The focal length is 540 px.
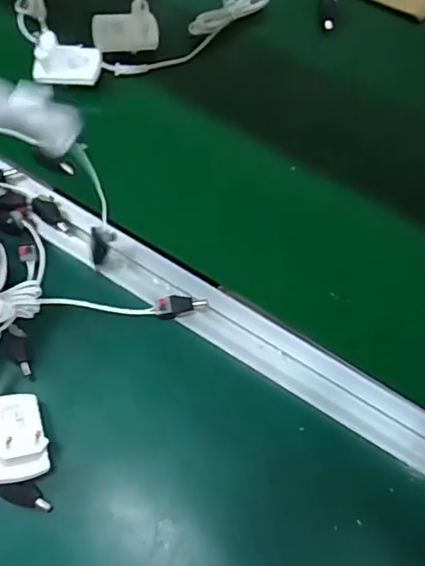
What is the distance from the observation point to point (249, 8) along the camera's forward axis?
1.912ft

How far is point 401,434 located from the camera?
392mm

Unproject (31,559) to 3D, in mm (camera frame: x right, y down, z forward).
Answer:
(-128, 195, 364)

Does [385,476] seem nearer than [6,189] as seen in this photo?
Yes

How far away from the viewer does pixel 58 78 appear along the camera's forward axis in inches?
20.40

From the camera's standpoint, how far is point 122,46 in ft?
1.77

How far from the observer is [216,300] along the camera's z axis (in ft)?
1.41

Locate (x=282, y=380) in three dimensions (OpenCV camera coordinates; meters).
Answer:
(0.052, 0.074, 0.406)

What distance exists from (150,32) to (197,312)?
286mm

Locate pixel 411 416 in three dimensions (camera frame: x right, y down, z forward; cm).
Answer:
(14.5, 9.8, 39.9)

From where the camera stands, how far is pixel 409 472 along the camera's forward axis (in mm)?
381

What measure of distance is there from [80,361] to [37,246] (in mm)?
101

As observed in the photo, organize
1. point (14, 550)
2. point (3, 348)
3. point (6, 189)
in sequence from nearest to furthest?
point (14, 550) → point (3, 348) → point (6, 189)

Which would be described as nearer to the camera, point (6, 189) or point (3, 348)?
point (3, 348)

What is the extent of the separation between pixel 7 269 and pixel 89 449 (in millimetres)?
152

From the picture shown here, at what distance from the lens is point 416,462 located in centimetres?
38.7

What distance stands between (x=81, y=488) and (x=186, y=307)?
0.514 feet

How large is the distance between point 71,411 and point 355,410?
0.21m

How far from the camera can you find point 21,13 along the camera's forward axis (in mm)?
561

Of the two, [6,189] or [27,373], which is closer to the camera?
[27,373]

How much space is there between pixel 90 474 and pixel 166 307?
0.453 ft

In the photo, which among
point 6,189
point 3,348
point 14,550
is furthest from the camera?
point 6,189

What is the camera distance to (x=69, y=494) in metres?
0.39
